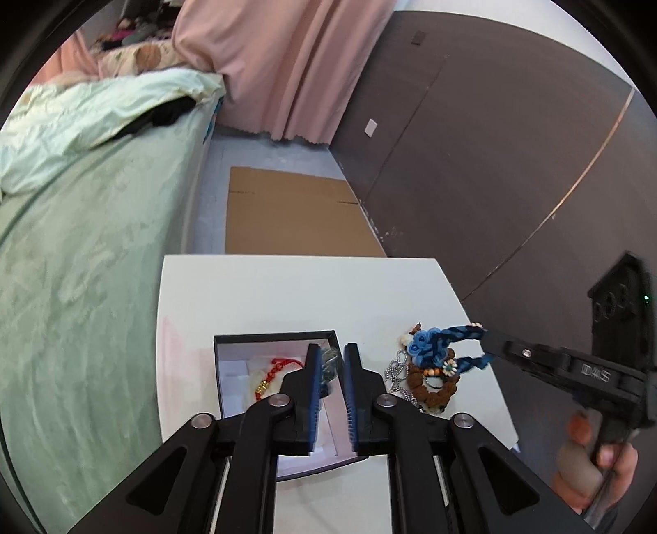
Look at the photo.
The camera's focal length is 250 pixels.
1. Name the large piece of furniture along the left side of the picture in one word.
Bed
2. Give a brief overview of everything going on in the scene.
Black gripper jaws reach over a white table that holds an open box with a red beaded piece inside and a pile of bracelets and trinkets beside it. A bed with pale green covers is on the left, with pink curtains behind and a flat piece of cardboard on the floor. On the right, a hand grips the handle of a second black device.
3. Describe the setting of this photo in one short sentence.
It is a bedroom with a bed, pink curtains and dark wall panels.
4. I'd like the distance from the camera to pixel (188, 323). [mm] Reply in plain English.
Looks like 227 mm.
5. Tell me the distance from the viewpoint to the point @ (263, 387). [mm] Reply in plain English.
I'd estimate 212 mm.
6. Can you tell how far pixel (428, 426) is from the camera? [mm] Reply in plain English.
Looks like 69 mm.
